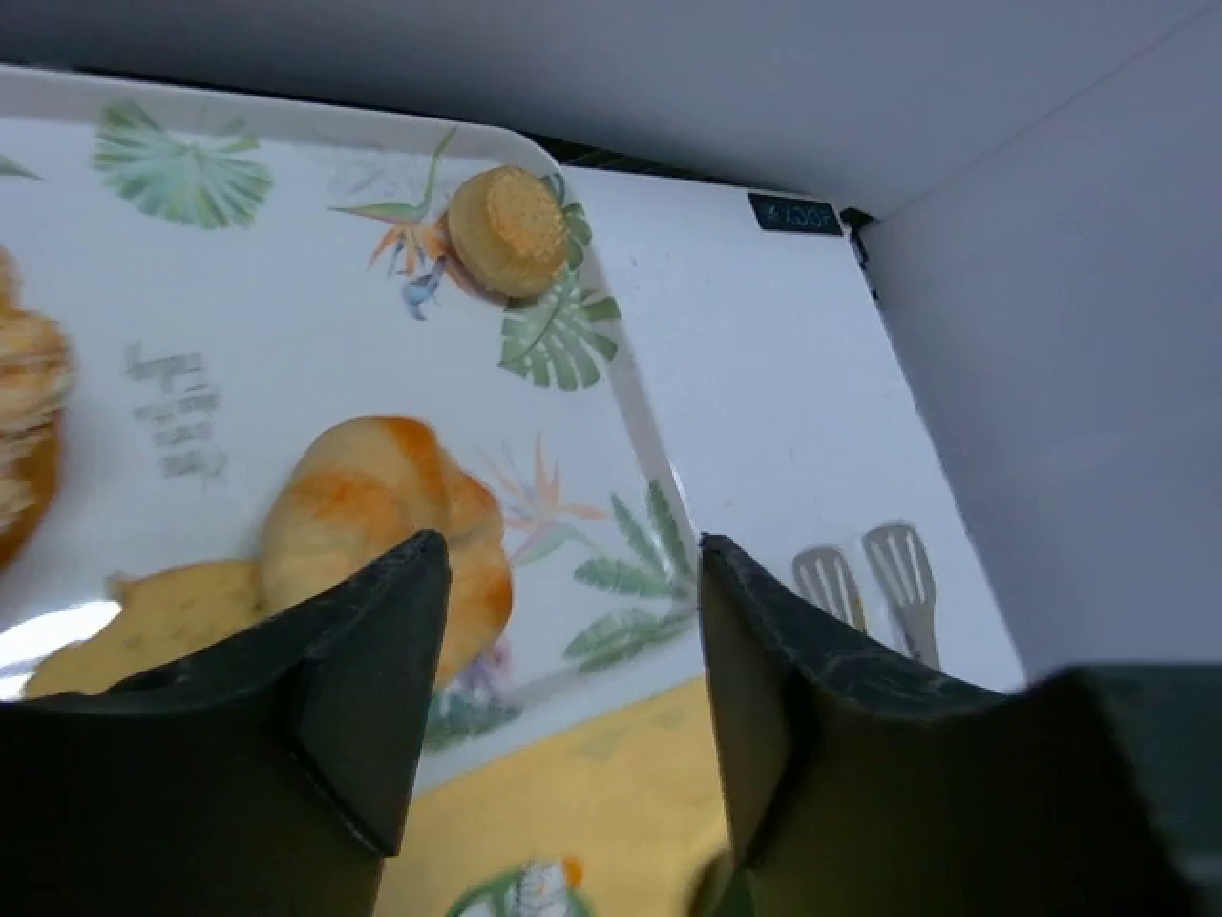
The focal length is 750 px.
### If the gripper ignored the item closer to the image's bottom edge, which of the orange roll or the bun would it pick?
the bun

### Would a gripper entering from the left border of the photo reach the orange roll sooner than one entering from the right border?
yes

